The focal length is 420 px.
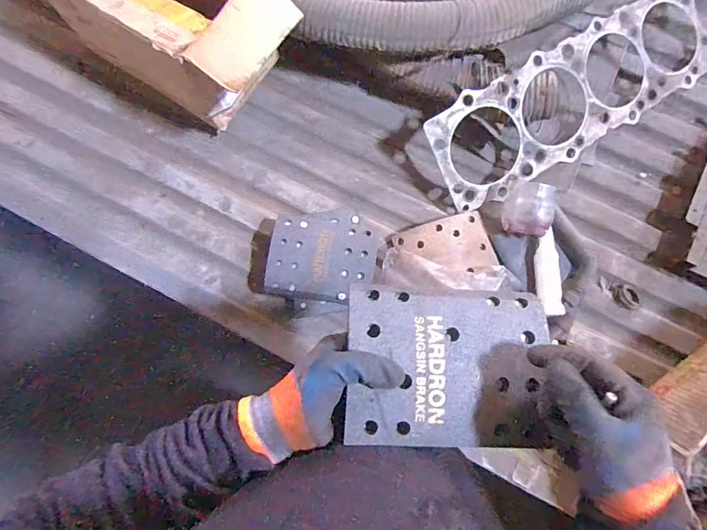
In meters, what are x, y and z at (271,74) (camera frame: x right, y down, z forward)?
(-0.178, -0.412, 0.915)

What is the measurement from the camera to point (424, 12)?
0.763 m

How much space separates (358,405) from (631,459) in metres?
0.210

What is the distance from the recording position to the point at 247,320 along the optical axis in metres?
0.810

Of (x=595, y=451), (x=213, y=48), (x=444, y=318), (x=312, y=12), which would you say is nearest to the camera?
(x=595, y=451)

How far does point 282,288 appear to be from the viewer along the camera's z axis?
0.804m

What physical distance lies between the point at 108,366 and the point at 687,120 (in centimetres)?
117.9

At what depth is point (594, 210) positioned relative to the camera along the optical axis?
0.864 meters

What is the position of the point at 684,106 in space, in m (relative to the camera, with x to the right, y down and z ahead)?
(0.708, -0.340, 0.901)

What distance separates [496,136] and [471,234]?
0.208 metres

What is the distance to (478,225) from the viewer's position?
0.844m

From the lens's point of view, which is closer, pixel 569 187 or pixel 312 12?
pixel 312 12

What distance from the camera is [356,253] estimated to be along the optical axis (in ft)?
2.619

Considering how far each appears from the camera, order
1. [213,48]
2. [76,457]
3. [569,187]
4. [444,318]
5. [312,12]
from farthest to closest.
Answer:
[569,187] → [312,12] → [213,48] → [76,457] → [444,318]

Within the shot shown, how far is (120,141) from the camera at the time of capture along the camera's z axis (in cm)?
93.7

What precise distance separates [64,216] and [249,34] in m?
0.597

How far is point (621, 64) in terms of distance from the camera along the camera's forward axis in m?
0.944

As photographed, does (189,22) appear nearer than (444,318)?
No

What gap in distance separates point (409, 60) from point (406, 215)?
302 mm

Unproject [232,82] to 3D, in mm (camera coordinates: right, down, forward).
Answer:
(-200, -302, 700)

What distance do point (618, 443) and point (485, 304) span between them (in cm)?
16.2

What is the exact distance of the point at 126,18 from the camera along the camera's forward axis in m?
0.722
